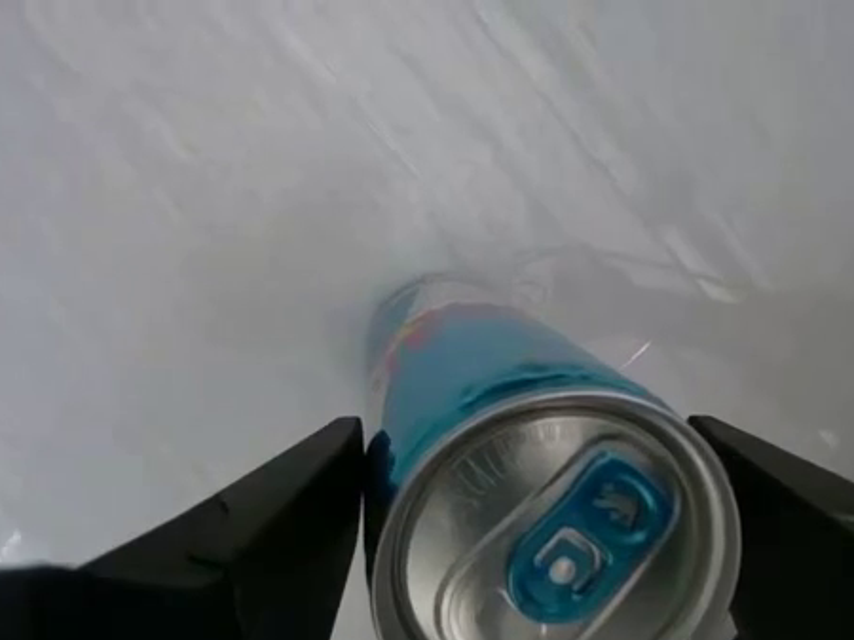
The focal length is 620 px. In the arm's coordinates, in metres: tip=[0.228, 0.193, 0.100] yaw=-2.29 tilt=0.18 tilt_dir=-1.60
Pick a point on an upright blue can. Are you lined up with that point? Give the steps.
Upright blue can: at (543, 513)
Spot straight below the gripper: (534, 445)
Gap right in the image ≈ -0.005 m
Gap up in the image ≈ 0.001 m
Image right, in the arm's axes = (cos(yaw), sin(yaw)) = (cos(-2.29), sin(-2.29)) = (-0.659, -0.752)
Image up, in the arm's axes = (-sin(yaw), cos(yaw)) = (0.752, -0.659)
Move = gap right × image right + gap up × image up = -0.005 × (-0.659, -0.752) + 0.001 × (0.752, -0.659) = (0.004, 0.003) m
New position = tip + move = (0.228, 0.193) + (0.004, 0.003) = (0.232, 0.196) m
Length of the move = √(0.004² + 0.003²) = 0.005 m
Lined up (within 0.02 m)? 0.005 < 0.02, so yes
